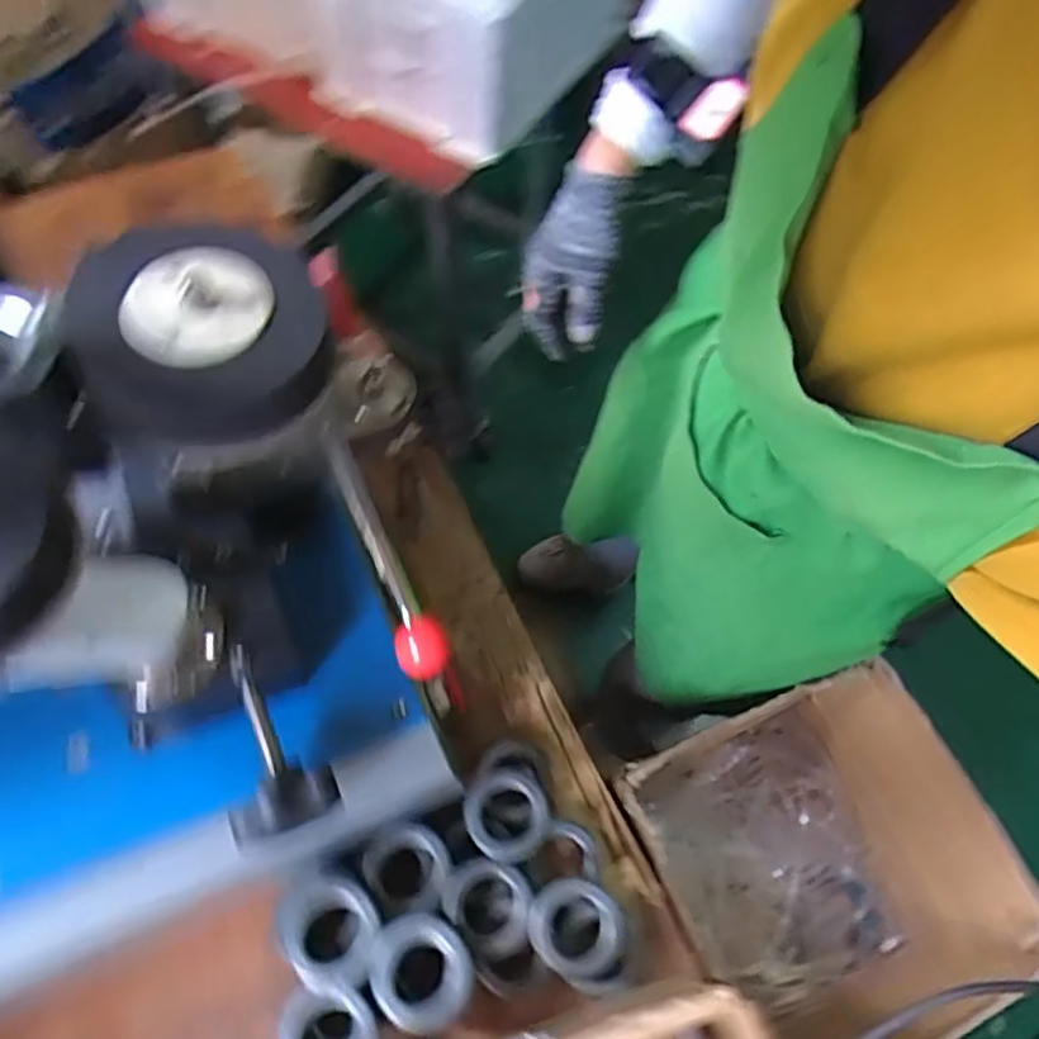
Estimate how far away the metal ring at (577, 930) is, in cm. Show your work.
Edge pixels: (576, 877), (576, 982)
Physical size: about 8.2 cm
Apparent size = 982 - 877 = 105 px
Focal length: about 740 px
Depth = focal length * physical size / apparent size = 740 * 8.2 / 105 = 57.8 cm
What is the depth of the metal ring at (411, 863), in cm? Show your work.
Edge pixels: (406, 822), (406, 913)
Physical size: about 7.3 cm
Apparent size = 913 - 822 = 91 px
Depth = focal length * physical size / apparent size = 740 * 7.3 / 91 = 59.4 cm
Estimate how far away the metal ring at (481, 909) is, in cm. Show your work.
Edge pixels: (489, 860), (489, 961)
Physical size: about 8.1 cm
Apparent size = 961 - 860 = 101 px
Depth = focal length * physical size / apparent size = 740 * 8.1 / 101 = 59.3 cm
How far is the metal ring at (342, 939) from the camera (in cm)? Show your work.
Edge pixels: (328, 873), (328, 984)
Physical size: about 8.3 cm
Apparent size = 984 - 873 = 111 px
Depth = focal length * physical size / apparent size = 740 * 8.3 / 111 = 55.3 cm
